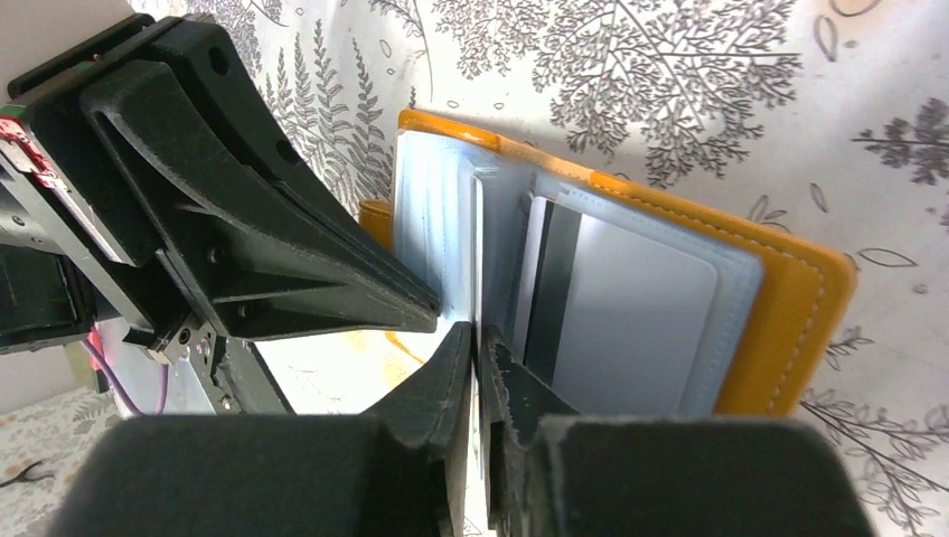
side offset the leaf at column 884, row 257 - Right: 3.4 inches.
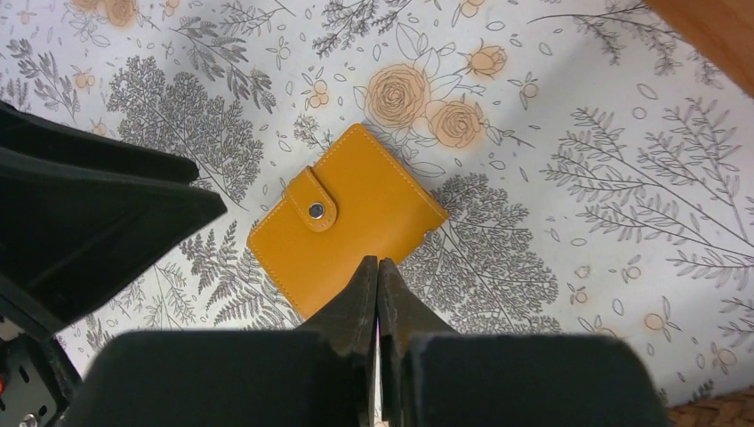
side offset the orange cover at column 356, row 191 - Left: 0.5 inches.
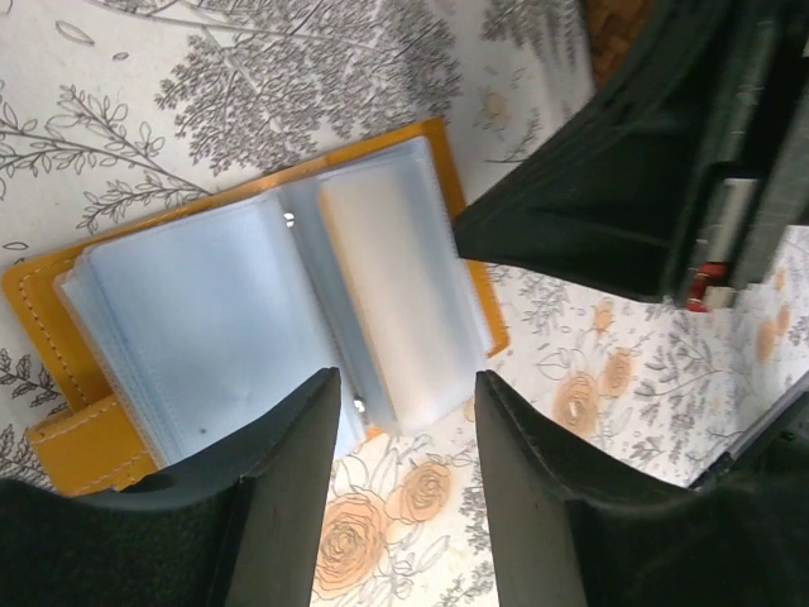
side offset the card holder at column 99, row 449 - Left: 3.3 inches.
